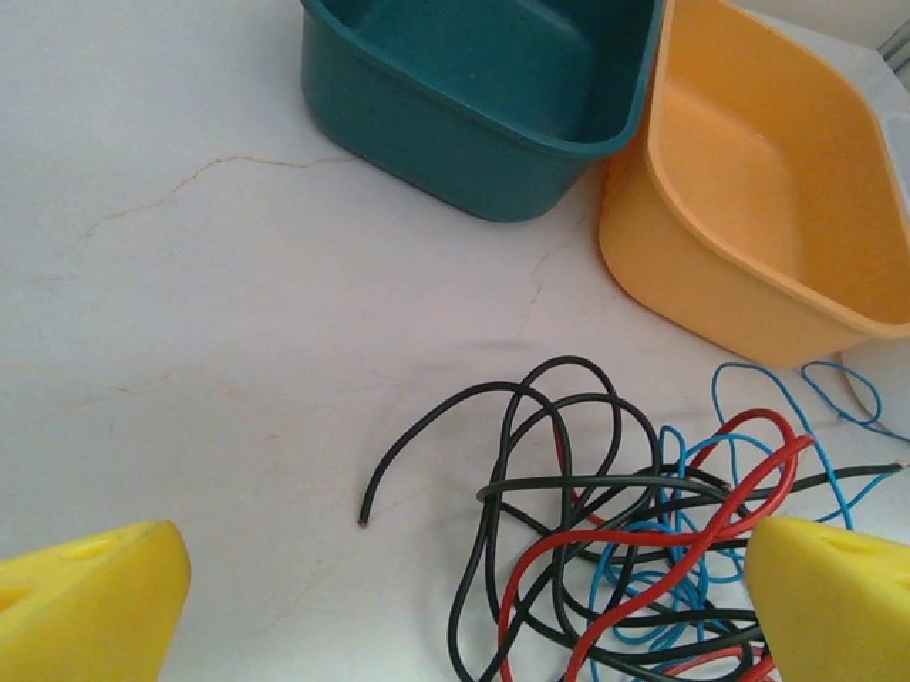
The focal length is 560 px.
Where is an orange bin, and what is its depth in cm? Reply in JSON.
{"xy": [754, 223], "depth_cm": 36.4}
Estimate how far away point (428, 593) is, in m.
0.189
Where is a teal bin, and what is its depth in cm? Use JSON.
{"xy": [469, 120], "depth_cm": 22.4}
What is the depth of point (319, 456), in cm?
19.8
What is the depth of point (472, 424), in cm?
22.6
